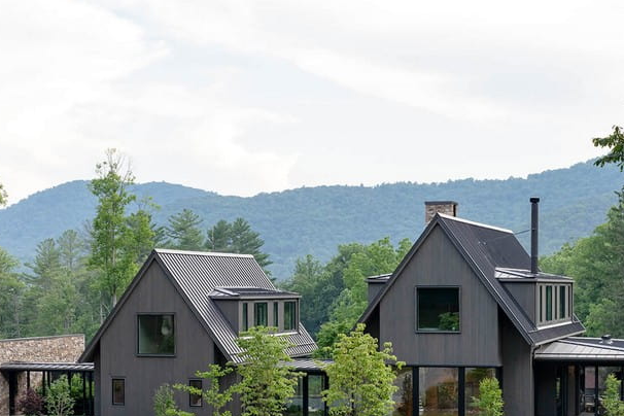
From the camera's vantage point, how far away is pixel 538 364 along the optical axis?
30407 millimetres

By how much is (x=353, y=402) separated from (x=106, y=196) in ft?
89.1

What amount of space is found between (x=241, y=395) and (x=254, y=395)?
5838 mm

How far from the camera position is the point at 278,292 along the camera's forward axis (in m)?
36.4

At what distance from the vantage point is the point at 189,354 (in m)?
31.9

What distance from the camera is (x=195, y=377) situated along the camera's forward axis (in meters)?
31.5

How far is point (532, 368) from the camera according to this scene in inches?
1164

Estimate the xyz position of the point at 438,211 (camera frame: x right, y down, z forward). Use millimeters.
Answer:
(4243, 128, 33903)

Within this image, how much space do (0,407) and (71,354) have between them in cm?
606

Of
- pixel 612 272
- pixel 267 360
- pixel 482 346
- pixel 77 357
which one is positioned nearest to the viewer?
pixel 267 360

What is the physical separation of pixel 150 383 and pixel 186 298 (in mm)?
3089

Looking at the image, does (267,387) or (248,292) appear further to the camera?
(248,292)

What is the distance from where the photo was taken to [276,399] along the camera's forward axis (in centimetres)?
2717

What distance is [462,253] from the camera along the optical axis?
96.7 feet

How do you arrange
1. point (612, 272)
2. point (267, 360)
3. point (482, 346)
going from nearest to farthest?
point (267, 360), point (482, 346), point (612, 272)

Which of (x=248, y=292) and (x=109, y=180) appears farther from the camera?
(x=109, y=180)

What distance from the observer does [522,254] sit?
36.0 metres

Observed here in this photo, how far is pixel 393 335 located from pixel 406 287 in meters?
1.47

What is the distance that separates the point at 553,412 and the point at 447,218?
676cm

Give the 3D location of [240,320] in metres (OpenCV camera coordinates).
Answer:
(-2.35, 3.71, 32.76)

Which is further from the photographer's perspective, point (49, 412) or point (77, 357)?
point (77, 357)

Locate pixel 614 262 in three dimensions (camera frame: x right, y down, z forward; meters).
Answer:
(16.81, 3.02, 56.17)

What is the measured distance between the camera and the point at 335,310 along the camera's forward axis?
72.3m
